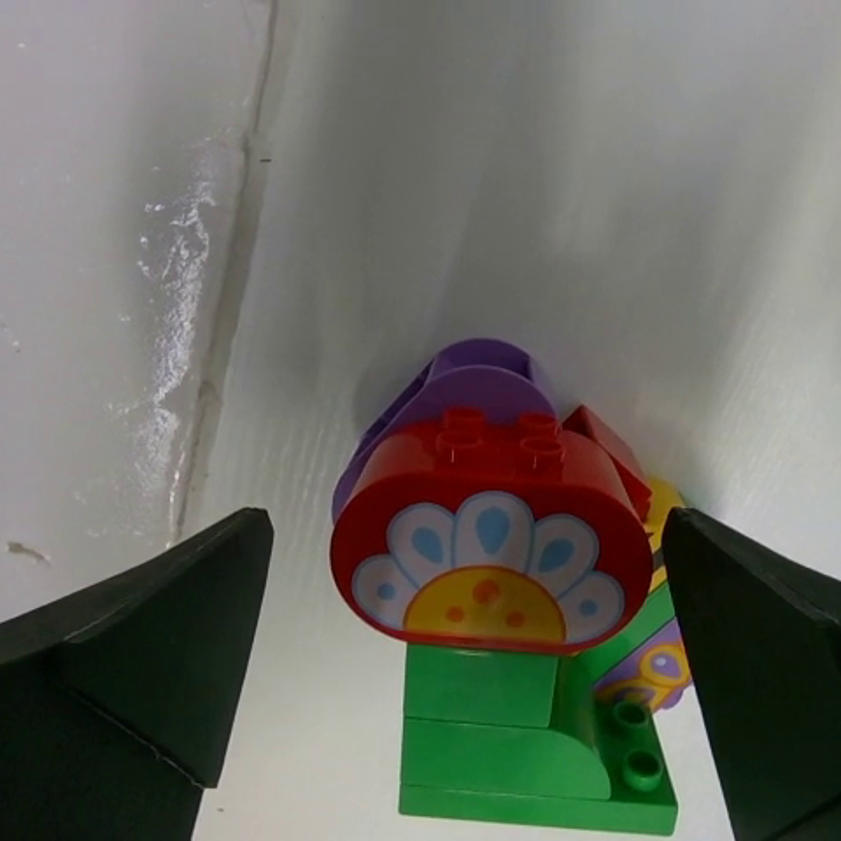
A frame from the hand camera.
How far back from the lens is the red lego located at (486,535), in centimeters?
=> 13.2
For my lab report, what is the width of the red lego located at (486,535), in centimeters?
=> 5.9
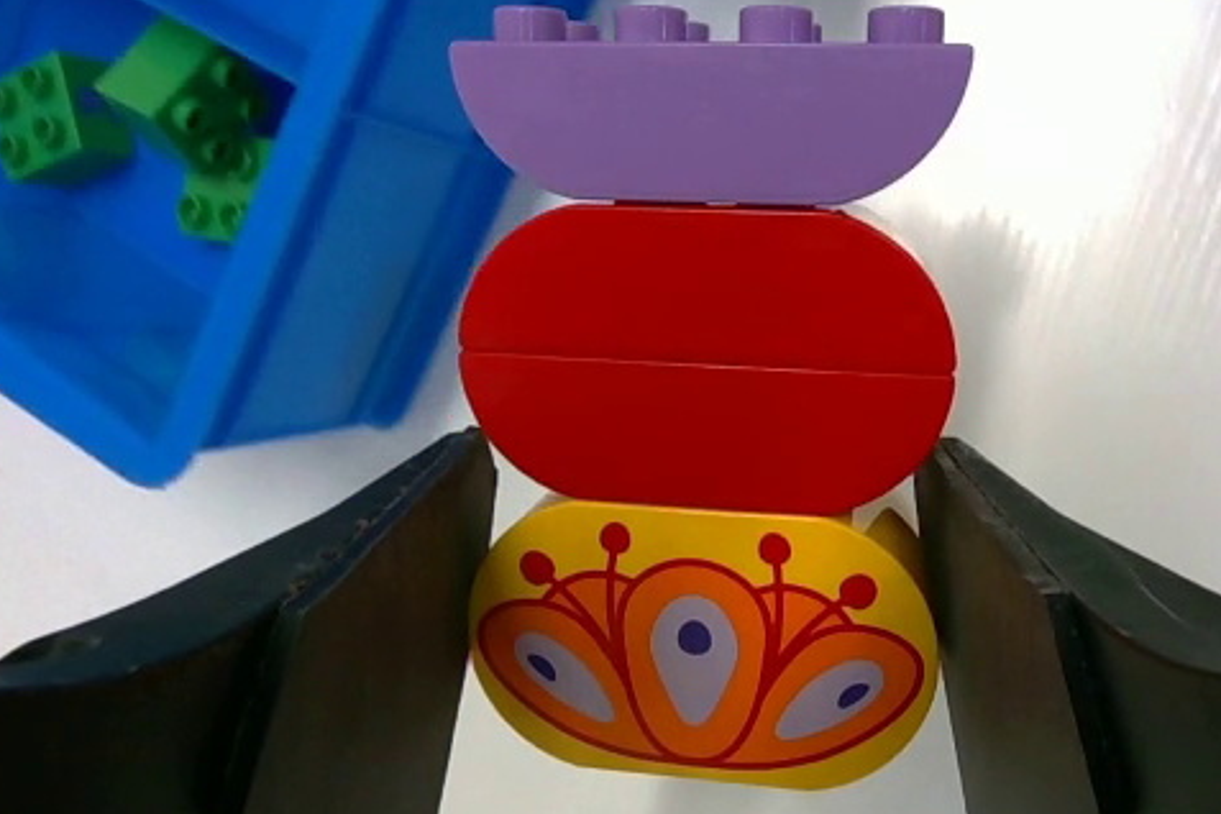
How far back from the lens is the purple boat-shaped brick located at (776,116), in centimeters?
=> 11.6
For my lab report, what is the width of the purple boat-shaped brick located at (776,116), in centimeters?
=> 1.8
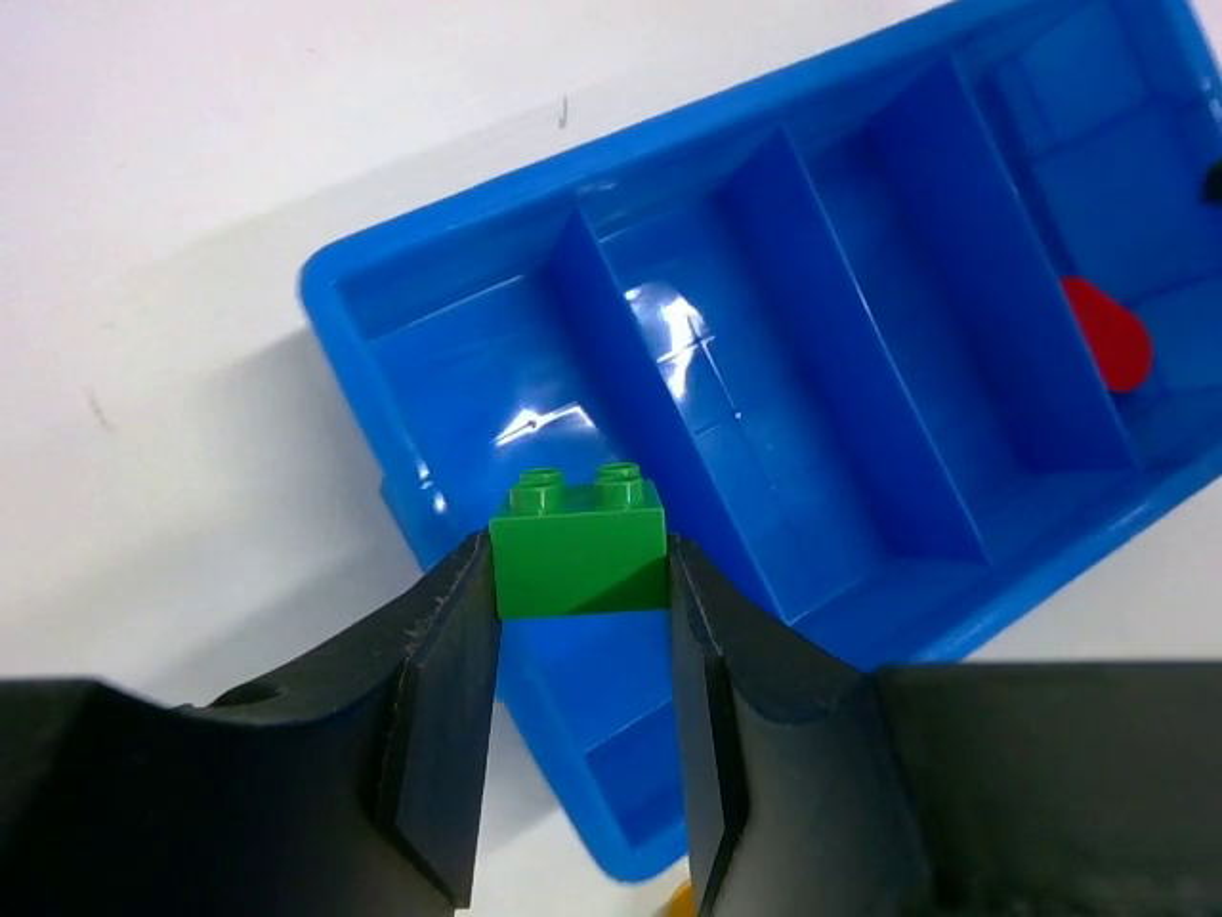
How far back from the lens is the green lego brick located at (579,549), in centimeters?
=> 13.9
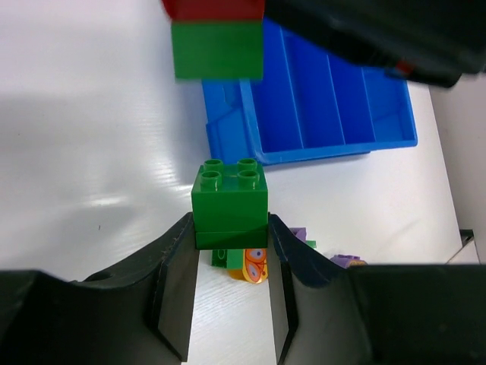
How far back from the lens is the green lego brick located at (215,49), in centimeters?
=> 10.5
